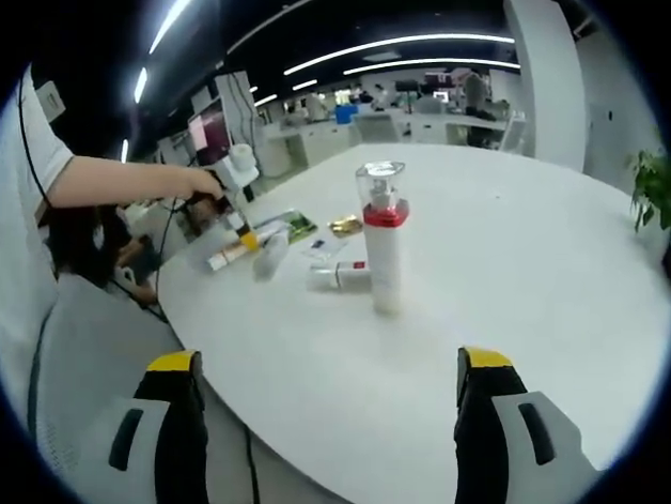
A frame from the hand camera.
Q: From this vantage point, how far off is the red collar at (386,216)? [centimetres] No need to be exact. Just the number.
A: 19
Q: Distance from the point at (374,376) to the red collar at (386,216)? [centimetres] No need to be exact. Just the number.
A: 15
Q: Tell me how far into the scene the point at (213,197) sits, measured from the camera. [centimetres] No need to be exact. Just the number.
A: 36
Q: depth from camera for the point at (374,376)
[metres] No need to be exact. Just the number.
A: 0.20
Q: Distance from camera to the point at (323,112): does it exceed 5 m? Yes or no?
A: no
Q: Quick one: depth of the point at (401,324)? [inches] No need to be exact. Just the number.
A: 10
